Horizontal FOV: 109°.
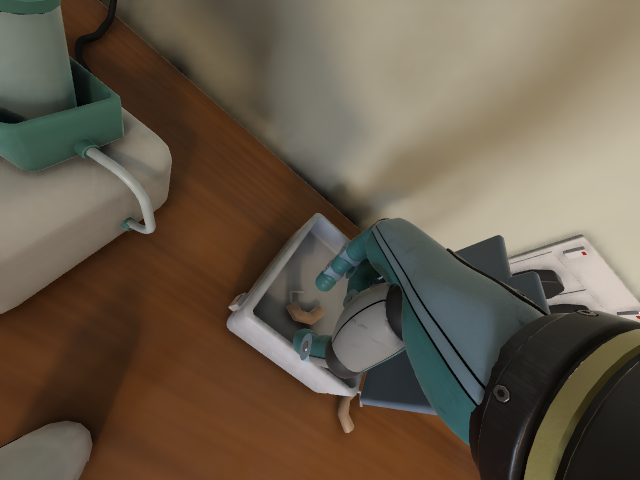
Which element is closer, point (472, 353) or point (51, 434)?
point (472, 353)

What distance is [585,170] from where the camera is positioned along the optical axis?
24.5cm

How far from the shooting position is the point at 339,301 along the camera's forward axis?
26.0cm

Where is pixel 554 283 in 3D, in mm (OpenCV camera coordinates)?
(313, 58, 308)

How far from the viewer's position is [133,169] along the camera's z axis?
0.156 meters

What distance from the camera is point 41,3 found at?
0.283 ft

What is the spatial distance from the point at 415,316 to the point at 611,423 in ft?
0.143

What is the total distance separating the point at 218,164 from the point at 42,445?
26.4 cm

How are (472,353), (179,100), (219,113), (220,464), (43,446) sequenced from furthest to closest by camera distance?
(219,113) → (179,100) → (220,464) → (43,446) → (472,353)

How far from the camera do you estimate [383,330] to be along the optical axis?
0.302ft

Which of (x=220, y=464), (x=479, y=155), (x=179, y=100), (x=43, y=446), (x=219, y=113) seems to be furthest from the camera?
(x=219, y=113)

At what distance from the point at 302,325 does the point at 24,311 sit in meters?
0.197

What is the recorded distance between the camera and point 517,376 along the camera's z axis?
5.1 cm

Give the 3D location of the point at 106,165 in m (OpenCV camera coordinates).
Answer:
(-0.123, -0.043, 0.133)

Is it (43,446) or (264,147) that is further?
(264,147)

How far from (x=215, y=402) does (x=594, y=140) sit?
1.397 ft

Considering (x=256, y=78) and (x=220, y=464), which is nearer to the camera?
(x=220, y=464)

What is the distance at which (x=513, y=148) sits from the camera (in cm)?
25.5

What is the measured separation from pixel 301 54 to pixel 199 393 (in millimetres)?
359

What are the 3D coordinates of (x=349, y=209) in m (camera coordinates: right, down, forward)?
(0.051, -0.052, 0.396)

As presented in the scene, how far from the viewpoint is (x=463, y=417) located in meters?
0.061

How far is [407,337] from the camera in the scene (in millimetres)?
81

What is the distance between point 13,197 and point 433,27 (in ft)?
1.081
